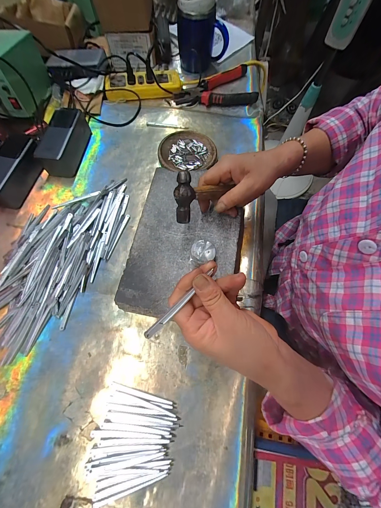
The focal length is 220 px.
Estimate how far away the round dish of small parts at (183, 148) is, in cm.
44.4
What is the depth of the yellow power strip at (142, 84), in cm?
51.2
